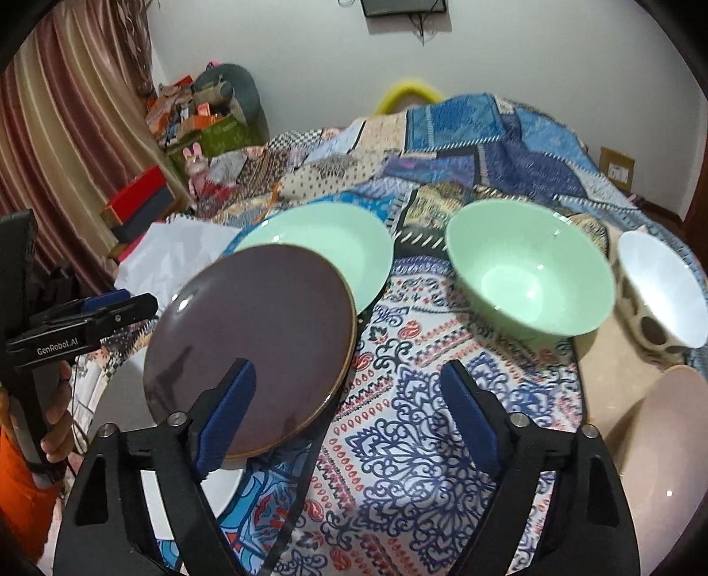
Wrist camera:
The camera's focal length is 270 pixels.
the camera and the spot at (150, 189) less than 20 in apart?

No

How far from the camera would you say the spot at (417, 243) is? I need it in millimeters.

Roughly 247 mm

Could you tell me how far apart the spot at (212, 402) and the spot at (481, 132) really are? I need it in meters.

Roughly 0.685 m

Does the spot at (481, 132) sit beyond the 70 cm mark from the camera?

No

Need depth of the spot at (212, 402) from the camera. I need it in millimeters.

Roughly 77 mm

